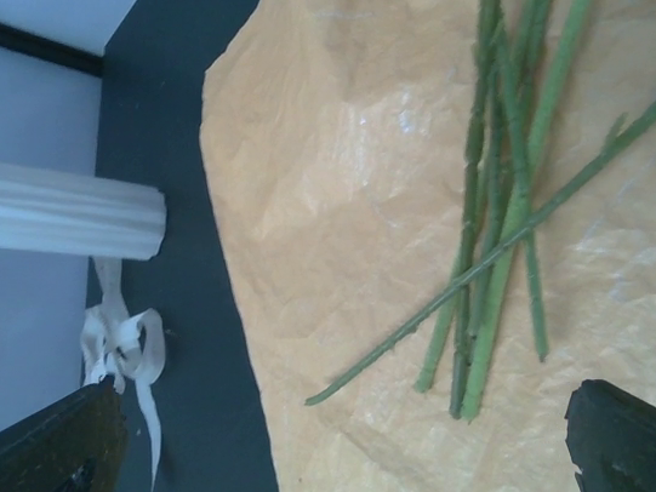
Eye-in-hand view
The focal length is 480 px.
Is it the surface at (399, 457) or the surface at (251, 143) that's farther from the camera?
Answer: the surface at (251, 143)
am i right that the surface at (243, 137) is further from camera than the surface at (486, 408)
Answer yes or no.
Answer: yes
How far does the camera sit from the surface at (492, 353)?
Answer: 213 millimetres
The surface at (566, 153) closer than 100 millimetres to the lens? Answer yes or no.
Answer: no
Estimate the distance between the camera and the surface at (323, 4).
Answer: 286 millimetres
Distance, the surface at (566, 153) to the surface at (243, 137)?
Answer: 255 millimetres
